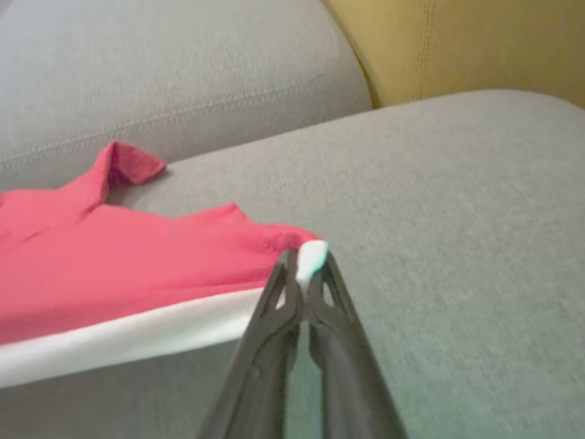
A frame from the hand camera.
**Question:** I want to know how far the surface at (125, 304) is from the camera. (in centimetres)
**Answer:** 18.8 centimetres.

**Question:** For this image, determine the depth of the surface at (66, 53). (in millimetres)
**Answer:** 458 millimetres.

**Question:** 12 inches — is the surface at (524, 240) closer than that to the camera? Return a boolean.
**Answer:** True

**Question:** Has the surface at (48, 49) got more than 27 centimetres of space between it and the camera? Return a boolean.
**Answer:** True

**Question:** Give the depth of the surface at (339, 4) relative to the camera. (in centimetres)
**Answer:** 50.7 centimetres.

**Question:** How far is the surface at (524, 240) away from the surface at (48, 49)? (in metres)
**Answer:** 0.561 metres.

